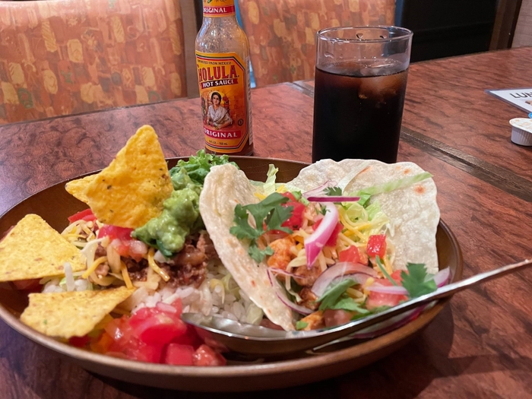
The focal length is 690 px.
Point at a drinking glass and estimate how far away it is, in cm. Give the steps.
Location: (359, 92)
Opposite edges: (349, 157), (370, 26)
Size in the image = sqrt((370 - 349)^2 + (157 - 26)^2) = 133 px
Real size ≈ 9.3 cm
Distance from the camera = focal length * real size / size in the image = 690 * 9.3 / 133 = 48.2 cm
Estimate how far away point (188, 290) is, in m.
0.375
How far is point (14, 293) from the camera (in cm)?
37.8
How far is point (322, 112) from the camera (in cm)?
49.8
